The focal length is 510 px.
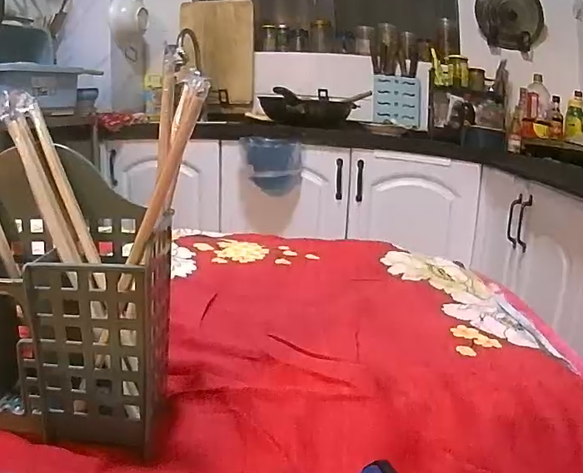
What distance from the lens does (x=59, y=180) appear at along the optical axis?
10.57 inches

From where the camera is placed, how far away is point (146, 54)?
6.831 ft

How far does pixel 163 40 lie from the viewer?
207.5 centimetres

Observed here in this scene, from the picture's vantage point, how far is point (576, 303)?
2.393 ft

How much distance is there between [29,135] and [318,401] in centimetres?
23.0

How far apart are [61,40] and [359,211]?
1.34m

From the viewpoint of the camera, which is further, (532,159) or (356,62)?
(356,62)

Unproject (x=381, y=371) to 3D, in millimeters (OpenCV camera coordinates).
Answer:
(64, 90, 341)

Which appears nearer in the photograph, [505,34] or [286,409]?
[286,409]

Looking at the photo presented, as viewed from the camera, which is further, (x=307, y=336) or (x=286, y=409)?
(x=307, y=336)

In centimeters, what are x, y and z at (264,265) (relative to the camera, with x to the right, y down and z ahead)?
(-3.0, 3.2, 56.5)

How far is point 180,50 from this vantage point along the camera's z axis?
1739 millimetres

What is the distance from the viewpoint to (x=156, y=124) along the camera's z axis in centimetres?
161.9

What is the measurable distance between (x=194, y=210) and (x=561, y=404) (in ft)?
4.73

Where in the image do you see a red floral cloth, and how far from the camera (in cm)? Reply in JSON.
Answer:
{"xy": [321, 377], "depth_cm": 32.1}

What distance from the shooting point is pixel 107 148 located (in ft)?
5.40

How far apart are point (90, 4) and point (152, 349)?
77.68 inches

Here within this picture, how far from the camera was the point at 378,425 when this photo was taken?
0.28 meters
